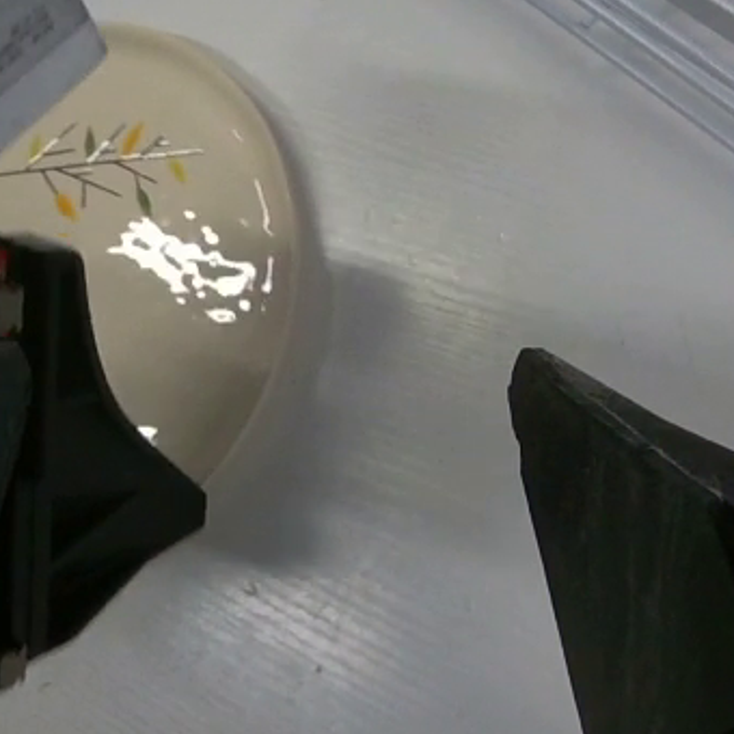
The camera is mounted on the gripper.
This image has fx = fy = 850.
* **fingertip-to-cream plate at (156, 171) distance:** 0.189 m
